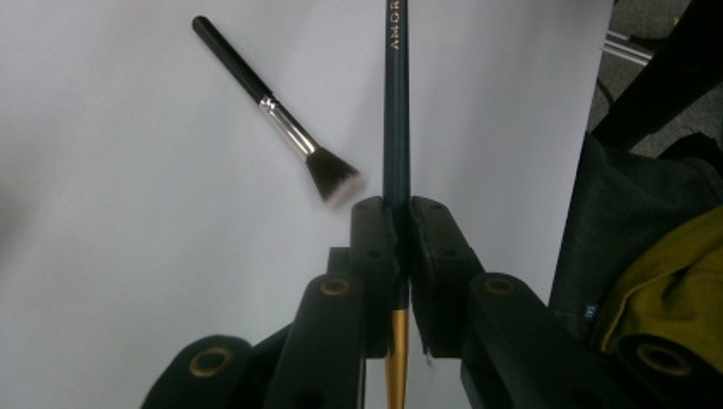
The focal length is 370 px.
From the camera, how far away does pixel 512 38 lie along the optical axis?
0.864ft

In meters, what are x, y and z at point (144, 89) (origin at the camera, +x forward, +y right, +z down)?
(0.220, -0.130, -0.069)

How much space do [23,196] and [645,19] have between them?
1.46 meters

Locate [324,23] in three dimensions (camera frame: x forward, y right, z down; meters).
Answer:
(0.248, -0.024, -0.122)

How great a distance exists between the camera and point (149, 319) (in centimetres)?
18.6

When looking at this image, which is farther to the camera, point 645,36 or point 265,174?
point 645,36

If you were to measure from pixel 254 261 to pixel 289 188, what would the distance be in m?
0.05

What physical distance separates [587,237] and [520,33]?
0.561ft

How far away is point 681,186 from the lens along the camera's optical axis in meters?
0.29

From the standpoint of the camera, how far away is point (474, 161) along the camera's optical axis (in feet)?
0.77

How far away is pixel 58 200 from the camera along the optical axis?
197 mm

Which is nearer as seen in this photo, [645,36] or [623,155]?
[623,155]

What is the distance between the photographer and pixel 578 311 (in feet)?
0.93

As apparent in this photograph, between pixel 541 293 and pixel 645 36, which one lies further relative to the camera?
pixel 645 36

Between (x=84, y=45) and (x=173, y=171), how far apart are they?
0.10 meters

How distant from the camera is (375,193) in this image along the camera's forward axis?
21.9 centimetres

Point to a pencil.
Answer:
(394,103)

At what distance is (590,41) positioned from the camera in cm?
27.1
